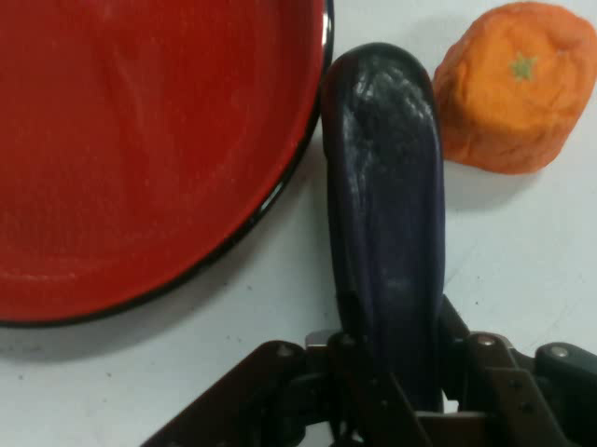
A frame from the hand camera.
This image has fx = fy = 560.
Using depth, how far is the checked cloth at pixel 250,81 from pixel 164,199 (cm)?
I can't spot any checked cloth.

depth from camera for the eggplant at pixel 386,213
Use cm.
16.5 centimeters

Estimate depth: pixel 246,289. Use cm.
24.3 centimeters

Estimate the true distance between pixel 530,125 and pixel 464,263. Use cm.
6.4 centimeters

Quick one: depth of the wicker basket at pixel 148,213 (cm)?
I'd need a view that shows the wicker basket, and this one doesn't.

